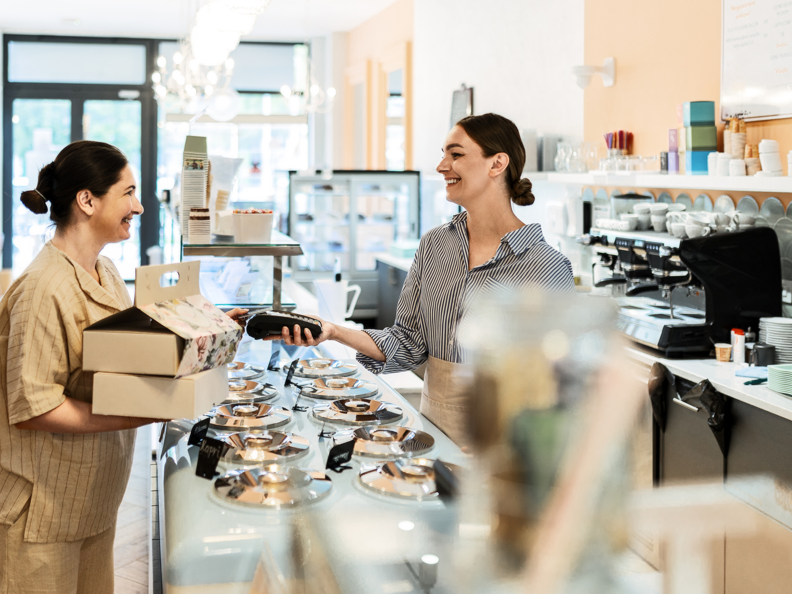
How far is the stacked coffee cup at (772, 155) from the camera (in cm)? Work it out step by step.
Opposite edges: (766, 139), (772, 176)
True size ≈ 14.9 cm
Size in pixels = √((772 − 766)² + (176 − 139)²) = 37 px
Focal length ≈ 800 px
Distance from the camera = focal length × true size / size in pixels = 800 × 14.9 / 37 = 322.2 cm
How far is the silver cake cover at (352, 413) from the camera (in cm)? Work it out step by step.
Opposite edges: (312, 412), (403, 412)
True size ≈ 21.1 cm
Size in pixels = 403 − 312 = 91 px
Distance from the camera = focal length × true size / size in pixels = 800 × 21.1 / 91 = 185.5 cm
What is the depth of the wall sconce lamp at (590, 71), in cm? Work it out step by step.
Opposite edges: (572, 72), (615, 62)
True size ≈ 25.4 cm
Size in pixels = √((615 − 572)² + (72 − 62)²) = 44 px
Distance from the camera = focal length × true size / size in pixels = 800 × 25.4 / 44 = 461.8 cm
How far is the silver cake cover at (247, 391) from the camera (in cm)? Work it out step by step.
Opposite edges: (228, 392), (278, 392)
True size ≈ 12.9 cm
Size in pixels = 278 − 228 = 50 px
Distance from the camera = focal length × true size / size in pixels = 800 × 12.9 / 50 = 206.4 cm
